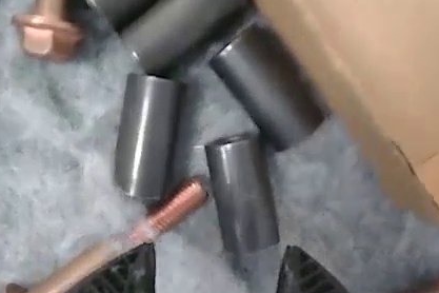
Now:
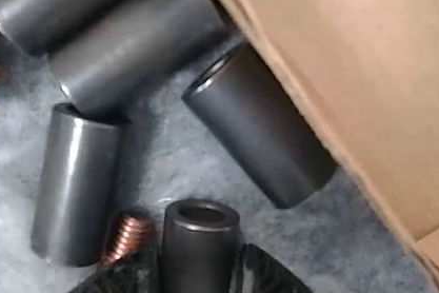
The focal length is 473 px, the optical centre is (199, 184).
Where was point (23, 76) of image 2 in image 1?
[92, 44]
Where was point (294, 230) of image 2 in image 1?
[294, 173]
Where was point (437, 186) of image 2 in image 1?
[408, 137]
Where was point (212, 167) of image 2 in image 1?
[233, 119]
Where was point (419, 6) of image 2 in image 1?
[387, 2]
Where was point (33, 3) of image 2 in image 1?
out of view
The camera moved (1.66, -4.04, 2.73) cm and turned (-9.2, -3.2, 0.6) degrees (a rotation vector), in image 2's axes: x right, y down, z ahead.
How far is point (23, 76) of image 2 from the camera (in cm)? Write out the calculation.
In image 1: (92, 44)
Lens distortion: small
Without the rotation = (92, 44) rotated by (9.2, 3.2, -0.6) degrees = (112, -40)
Parallax in y = -40 − 76 = -116 px
Pixels from centre = -40 − 184 = -224 px
Depth = (focal length × move down − pixels from centre × move ahead) / parallax = (473 × (-4.04) − (-224) × 2.73) / (-116) = (-1910.92 − (-611.52)) / (-116) = -1299.4 / (-116) = 11.2 cm
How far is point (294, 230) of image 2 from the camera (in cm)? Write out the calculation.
In image 1: (294, 173)
Lens distortion: small
Without the rotation = (294, 173) rotated by (9.2, 3.2, -0.6) degrees = (323, 94)
Parallax in y = 94 − 230 = -136 px
Pixels from centre = 94 − 184 = -90 px
Depth = (focal length × move down − pixels from centre × move ahead) / parallax = (473 × (-4.04) − (-90) × 2.73) / (-136) = (-1910.92 − (-245.7)) / (-136) = -1665.22 / (-136) = 12.2 cm
